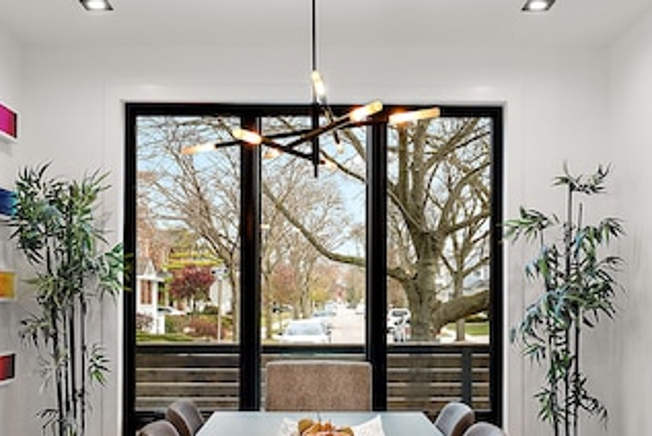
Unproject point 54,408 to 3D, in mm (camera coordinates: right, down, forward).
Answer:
(-1485, 1039, 4851)

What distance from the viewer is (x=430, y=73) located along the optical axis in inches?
201

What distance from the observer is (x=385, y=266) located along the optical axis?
514 centimetres

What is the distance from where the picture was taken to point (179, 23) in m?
4.69

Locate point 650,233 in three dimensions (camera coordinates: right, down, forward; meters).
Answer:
(1.56, 0.08, 4.38)

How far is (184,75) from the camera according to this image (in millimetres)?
5087

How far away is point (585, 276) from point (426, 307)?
0.96m

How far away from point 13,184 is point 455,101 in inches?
96.9

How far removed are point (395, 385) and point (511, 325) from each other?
0.74 m

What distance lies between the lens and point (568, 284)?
14.8 ft

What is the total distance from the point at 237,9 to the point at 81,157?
1260 millimetres

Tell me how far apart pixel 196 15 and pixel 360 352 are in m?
2.04

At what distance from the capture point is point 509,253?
5006 millimetres

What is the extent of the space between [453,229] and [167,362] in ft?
5.91

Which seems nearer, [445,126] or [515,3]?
[515,3]

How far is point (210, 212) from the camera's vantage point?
517 centimetres

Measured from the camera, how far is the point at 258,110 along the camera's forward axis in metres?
5.20

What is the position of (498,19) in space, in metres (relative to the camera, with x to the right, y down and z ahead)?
(0.87, -0.99, 4.65)

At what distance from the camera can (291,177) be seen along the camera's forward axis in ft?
17.0

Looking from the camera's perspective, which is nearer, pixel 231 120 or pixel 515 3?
pixel 515 3
